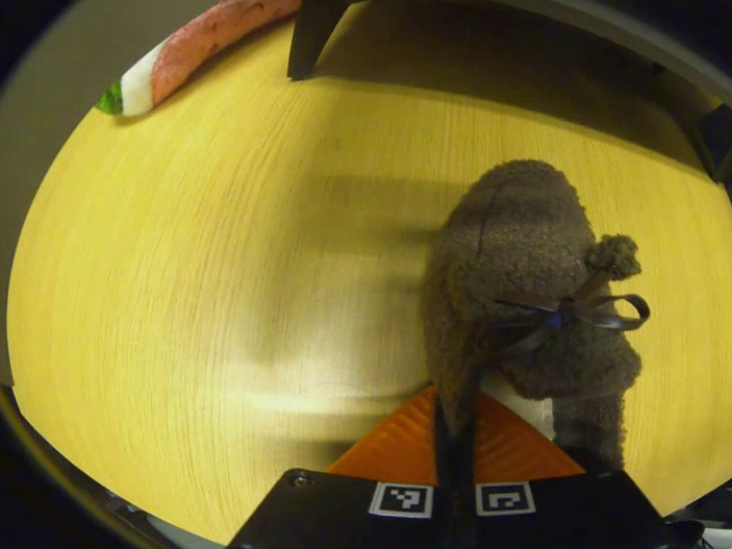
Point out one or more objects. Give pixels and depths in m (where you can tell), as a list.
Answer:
- floor (203, 294): 0.178 m
- fuzzy shoe (531, 294)

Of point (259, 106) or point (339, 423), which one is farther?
point (259, 106)

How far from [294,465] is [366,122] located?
0.241 metres

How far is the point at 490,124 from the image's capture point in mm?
210

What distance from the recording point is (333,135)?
20.3 cm

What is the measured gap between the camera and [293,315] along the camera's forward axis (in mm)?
174

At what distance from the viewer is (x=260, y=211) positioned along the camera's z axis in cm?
19.0

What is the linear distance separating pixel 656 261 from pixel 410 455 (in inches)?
9.64

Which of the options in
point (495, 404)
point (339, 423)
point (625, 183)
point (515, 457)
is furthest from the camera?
point (625, 183)

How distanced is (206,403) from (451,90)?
0.296m

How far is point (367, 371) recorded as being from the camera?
6.52 inches

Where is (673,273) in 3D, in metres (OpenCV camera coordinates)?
(0.245, 0.003, 0.185)

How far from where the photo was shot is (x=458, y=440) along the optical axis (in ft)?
0.329

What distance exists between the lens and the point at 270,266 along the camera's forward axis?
0.182 metres

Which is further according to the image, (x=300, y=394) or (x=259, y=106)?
(x=259, y=106)

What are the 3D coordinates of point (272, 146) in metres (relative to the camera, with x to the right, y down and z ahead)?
(-0.067, -0.093, 0.201)

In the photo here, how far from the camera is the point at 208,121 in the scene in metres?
0.210

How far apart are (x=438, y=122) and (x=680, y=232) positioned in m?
0.243
